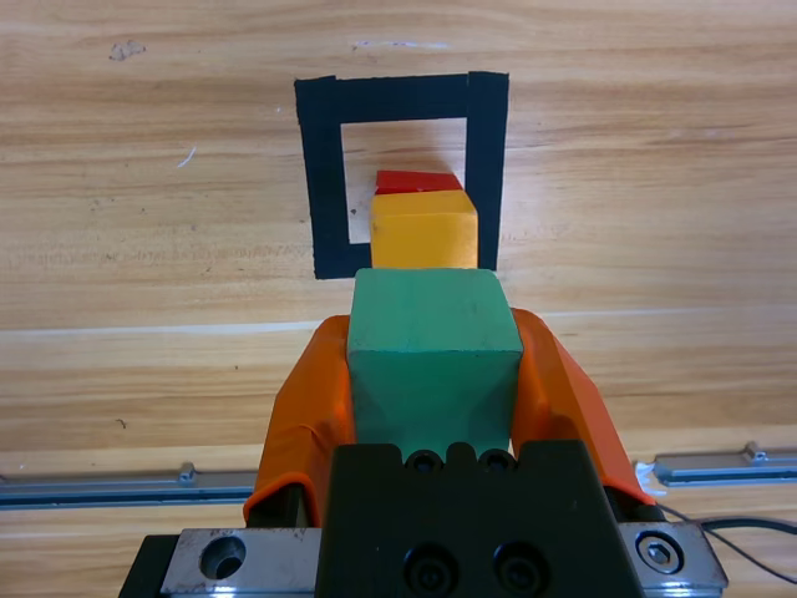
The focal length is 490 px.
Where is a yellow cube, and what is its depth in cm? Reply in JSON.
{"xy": [425, 231], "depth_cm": 18.3}
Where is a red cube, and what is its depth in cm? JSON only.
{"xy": [411, 182], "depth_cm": 23.0}
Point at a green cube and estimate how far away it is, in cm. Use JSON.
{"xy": [432, 356], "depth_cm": 11.6}
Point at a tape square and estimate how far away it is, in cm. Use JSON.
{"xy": [321, 175], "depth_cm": 25.2}
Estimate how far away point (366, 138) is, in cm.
24.4
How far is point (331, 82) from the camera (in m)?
0.233
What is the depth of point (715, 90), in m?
0.237
